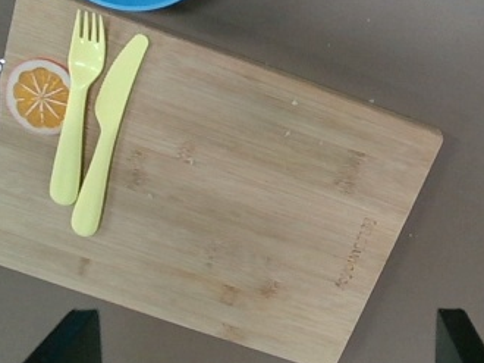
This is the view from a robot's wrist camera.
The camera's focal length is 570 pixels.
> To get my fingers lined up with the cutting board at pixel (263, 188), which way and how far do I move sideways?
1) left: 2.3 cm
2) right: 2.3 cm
1) left: 2.3 cm
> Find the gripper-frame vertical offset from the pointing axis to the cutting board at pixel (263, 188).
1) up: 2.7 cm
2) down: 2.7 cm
2) down: 2.7 cm
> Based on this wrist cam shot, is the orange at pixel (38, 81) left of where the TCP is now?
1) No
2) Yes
2) Yes
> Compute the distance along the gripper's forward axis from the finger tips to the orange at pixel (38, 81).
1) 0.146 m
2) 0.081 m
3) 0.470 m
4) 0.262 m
4) 0.262 m
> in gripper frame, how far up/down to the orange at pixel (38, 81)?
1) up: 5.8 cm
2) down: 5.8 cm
1) up: 5.8 cm
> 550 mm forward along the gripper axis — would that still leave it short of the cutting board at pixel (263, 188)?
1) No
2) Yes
1) No
